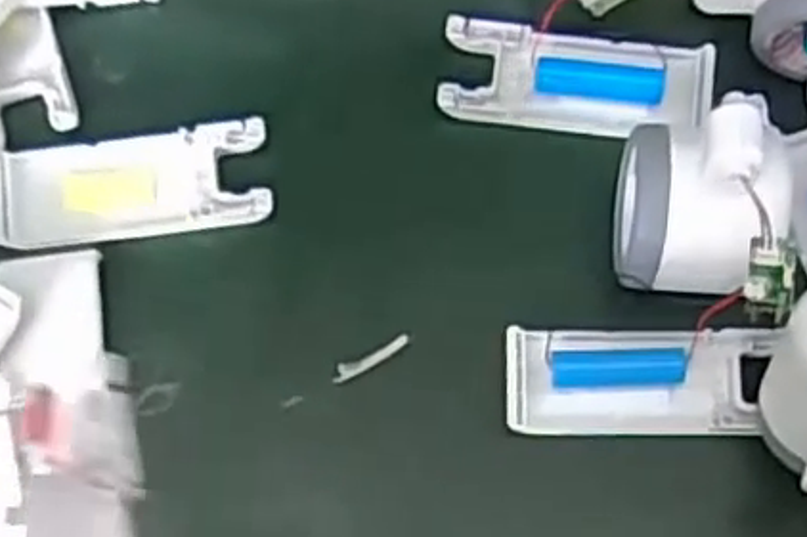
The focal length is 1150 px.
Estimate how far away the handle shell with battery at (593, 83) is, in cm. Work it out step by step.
Opposite edges: (439, 83), (703, 115)
Physical span ~ 10.3 cm
Span in the image = sqrt((703 - 439)**2 + (115 - 83)**2) = 266 px
Depth = focal length * physical span / span in the image = 1150 * 10.3 / 266 = 44.5 cm
